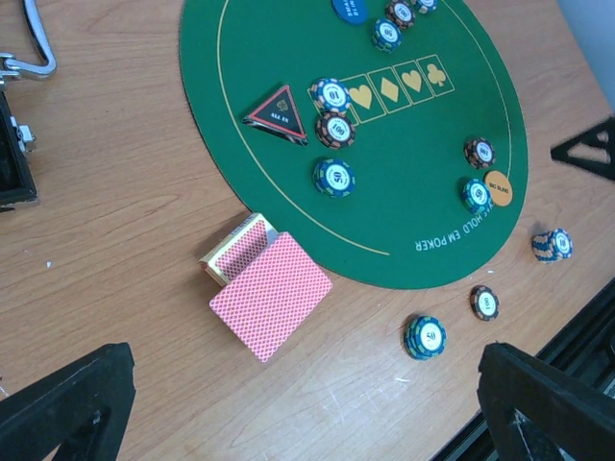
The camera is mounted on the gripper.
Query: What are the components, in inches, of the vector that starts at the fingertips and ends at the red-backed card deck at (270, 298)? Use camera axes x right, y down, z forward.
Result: (-1.1, 0.7, 8.1)
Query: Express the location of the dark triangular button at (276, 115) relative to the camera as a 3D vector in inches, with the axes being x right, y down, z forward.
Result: (-1.1, -4.5, 14.5)
